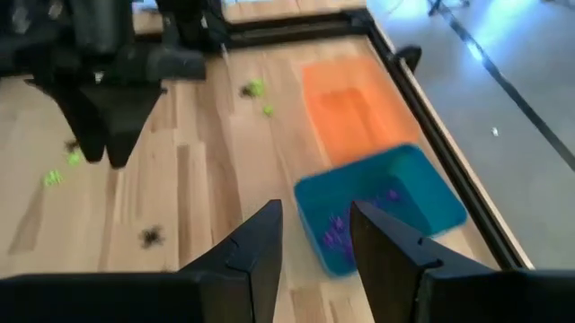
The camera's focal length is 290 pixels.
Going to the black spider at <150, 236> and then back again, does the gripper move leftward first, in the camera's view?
yes
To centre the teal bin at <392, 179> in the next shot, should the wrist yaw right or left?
right
